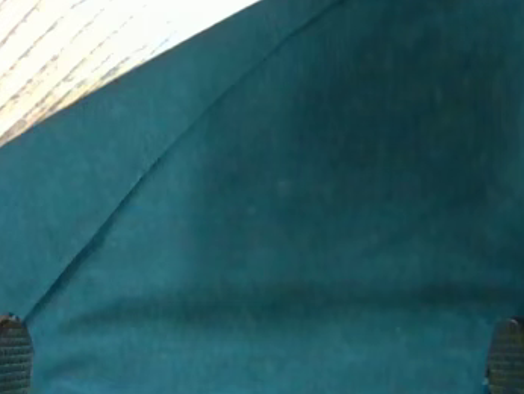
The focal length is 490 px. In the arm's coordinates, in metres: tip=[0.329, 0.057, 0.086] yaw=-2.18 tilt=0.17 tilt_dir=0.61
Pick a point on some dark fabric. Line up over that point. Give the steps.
Dark fabric: at (376, 176)
Where the gripper would land: (302, 164)
Gap right in the picture ≈ 0.026 m
Gap up in the picture ≈ -0.002 m
Picture right, in the arm's axes = (cos(yaw), sin(yaw)) = (cos(-2.18), sin(-2.18)) = (-0.572, -0.820)
Picture up, in the arm's axes = (-sin(yaw), cos(yaw)) = (0.820, -0.572)
Move = gap right * picture right + gap up * picture up = 0.026 * (-0.572, -0.820) + (-0.002) * (0.820, -0.572) = (-0.017, -0.020) m
Goal = tip + move = (0.329, 0.057) + (-0.017, -0.020) = (0.312, 0.037) m
Distance to move = sqrt((-0.017)^2 + (-0.020)^2) = 0.026 m
Lined up before the move (within 0.02 m)? 0.026 >= 0.02, so no
